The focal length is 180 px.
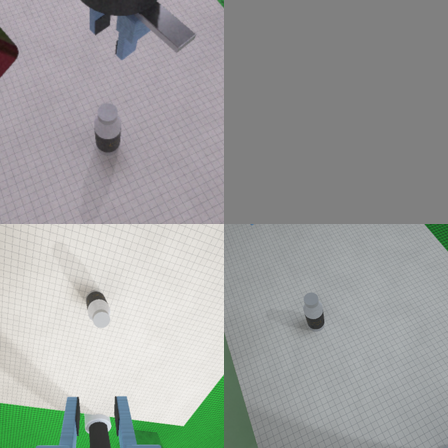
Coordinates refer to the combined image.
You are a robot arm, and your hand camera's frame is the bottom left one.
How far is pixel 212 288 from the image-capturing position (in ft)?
1.535

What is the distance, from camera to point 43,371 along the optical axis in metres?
0.494

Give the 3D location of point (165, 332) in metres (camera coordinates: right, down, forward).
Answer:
(0.136, -0.009, 0.502)

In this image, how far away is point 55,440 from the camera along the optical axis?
6.274ft

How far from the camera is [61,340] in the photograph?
1.508 ft

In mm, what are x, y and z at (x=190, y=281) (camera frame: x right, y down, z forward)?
(175, -124, 449)

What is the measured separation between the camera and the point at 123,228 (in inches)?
14.61

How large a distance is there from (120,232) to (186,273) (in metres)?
0.174

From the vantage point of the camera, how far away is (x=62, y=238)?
35.7 cm

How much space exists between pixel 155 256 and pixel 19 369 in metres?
0.438

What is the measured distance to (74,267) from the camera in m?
0.386

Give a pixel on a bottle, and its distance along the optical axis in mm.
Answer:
[98, 309], 328 mm

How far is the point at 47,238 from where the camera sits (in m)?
0.352
